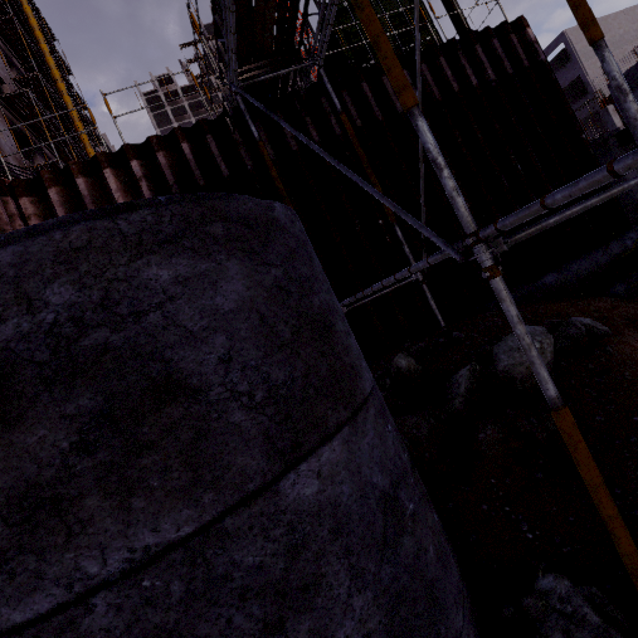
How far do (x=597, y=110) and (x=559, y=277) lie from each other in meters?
49.9

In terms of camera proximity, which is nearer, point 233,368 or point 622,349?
point 233,368

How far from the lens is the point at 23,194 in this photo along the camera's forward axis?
23.2 ft

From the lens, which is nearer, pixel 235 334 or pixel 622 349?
pixel 235 334

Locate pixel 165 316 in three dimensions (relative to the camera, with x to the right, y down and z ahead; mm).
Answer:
(-739, -16, 1942)

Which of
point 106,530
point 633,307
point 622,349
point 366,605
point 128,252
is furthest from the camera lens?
point 633,307

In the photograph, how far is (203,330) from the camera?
2.01 meters

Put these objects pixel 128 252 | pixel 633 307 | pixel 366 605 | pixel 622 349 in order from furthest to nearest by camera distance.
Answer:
pixel 633 307, pixel 622 349, pixel 366 605, pixel 128 252

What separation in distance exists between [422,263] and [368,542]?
1891 millimetres

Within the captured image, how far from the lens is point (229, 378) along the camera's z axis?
2.03 metres

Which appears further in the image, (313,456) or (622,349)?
(622,349)

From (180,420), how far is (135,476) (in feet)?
0.93

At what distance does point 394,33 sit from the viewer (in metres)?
9.02

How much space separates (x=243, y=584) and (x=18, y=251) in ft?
5.87

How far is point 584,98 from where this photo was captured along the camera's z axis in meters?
41.1

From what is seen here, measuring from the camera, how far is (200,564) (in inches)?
72.0

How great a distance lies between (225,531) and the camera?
6.18 feet

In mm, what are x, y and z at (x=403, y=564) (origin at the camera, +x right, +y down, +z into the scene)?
(482, 1398, 2393)

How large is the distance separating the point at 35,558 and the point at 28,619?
0.80 feet

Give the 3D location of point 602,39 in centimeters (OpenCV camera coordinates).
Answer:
(191, -189, 260)

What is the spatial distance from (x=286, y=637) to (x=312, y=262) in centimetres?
213

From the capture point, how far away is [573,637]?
2.65m

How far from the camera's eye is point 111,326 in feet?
6.02
